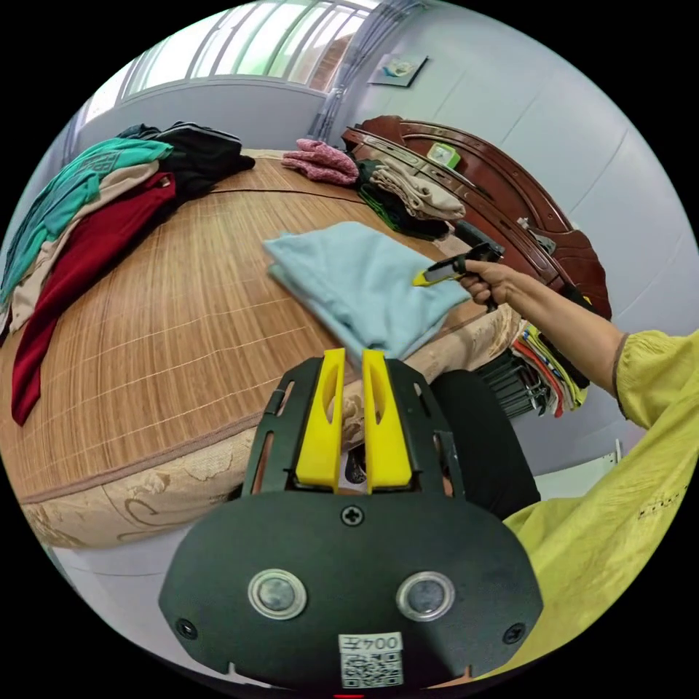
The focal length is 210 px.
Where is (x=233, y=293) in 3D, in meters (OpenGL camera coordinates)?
(-0.209, 0.110, -0.319)

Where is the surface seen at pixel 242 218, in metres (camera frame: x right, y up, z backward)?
(-0.297, 0.373, -0.441)

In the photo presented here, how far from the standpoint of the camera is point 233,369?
257 mm

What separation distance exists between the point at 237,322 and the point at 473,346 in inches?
24.08

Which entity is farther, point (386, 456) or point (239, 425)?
point (239, 425)

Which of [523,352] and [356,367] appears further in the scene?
[523,352]

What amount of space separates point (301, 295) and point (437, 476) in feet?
1.156

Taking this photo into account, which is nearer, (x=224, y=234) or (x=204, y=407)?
(x=204, y=407)

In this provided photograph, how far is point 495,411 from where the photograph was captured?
35.3cm

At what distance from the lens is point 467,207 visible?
32.69 inches

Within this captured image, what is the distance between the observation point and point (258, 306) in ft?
1.067

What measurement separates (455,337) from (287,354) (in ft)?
1.359

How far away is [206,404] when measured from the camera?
0.721ft

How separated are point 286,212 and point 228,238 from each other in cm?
23.5

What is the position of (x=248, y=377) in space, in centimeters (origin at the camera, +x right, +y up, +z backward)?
(-14.1, -3.0, -26.0)

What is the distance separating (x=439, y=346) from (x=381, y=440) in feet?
1.384

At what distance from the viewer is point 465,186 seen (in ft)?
2.652

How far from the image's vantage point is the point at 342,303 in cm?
34.8

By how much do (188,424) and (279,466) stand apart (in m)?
0.227

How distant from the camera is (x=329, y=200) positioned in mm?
683

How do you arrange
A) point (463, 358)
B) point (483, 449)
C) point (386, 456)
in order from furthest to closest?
point (463, 358), point (483, 449), point (386, 456)

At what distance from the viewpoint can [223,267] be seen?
1.116 ft

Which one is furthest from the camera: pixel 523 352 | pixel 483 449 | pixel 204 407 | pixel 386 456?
pixel 523 352
